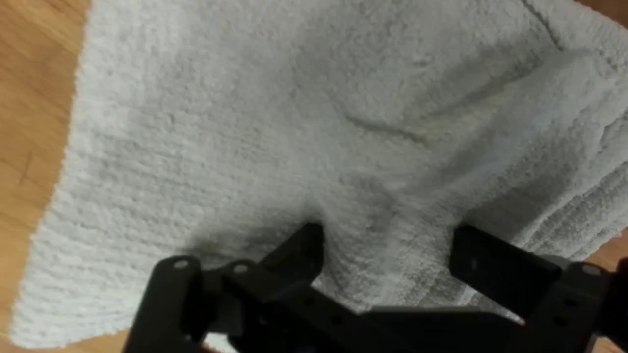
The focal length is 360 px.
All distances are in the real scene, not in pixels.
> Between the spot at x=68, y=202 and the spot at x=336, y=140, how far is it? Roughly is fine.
approximately 4 in
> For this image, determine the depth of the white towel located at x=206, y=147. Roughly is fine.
approximately 5 in
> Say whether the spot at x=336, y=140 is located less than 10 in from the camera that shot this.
yes
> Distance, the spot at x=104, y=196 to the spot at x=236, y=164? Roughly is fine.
approximately 2 in
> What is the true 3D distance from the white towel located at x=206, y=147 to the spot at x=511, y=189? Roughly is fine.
approximately 5 in
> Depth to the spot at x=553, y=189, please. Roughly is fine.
approximately 5 in
